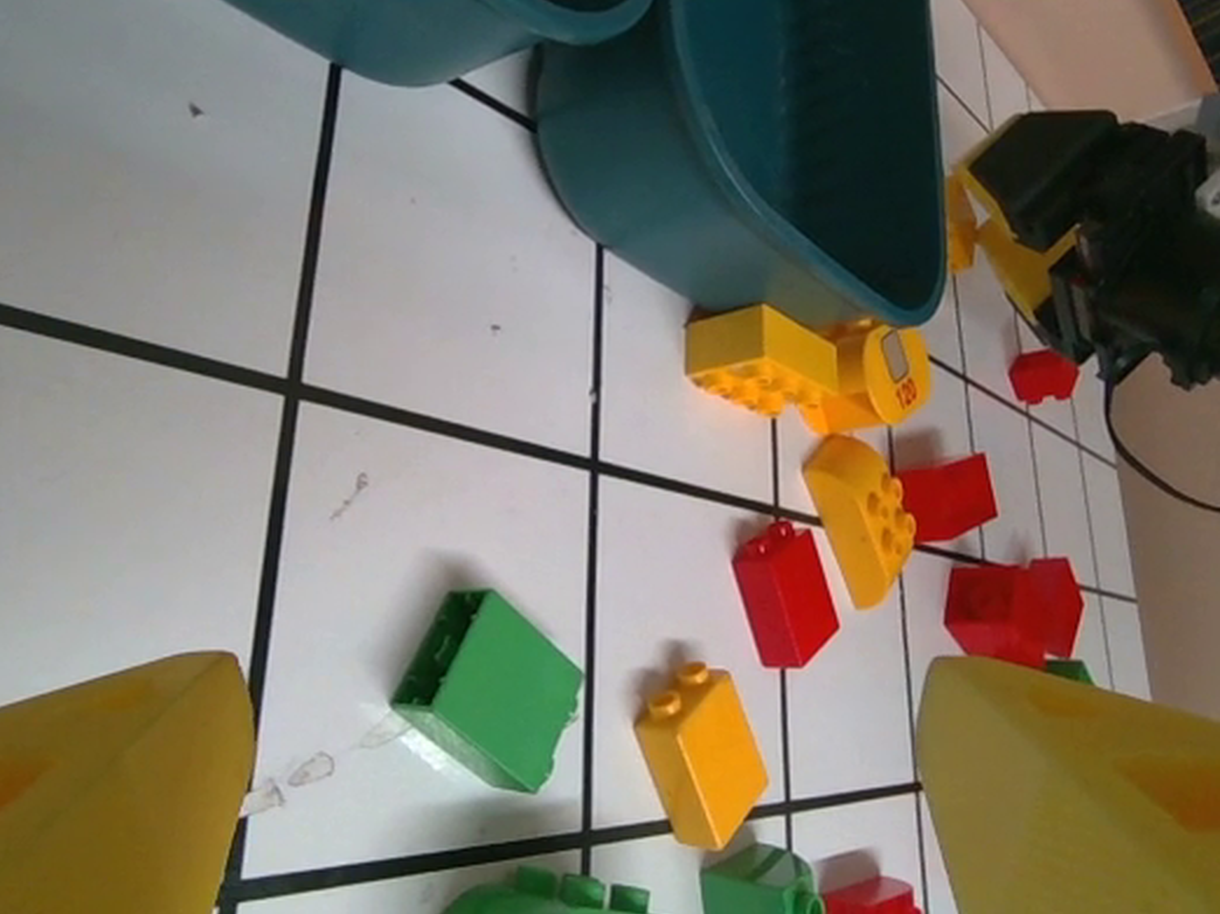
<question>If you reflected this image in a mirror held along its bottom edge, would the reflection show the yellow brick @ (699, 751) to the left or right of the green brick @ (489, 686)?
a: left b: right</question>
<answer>b</answer>
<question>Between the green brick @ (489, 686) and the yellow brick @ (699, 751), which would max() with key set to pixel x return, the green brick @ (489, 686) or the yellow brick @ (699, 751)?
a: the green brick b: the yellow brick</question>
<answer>b</answer>
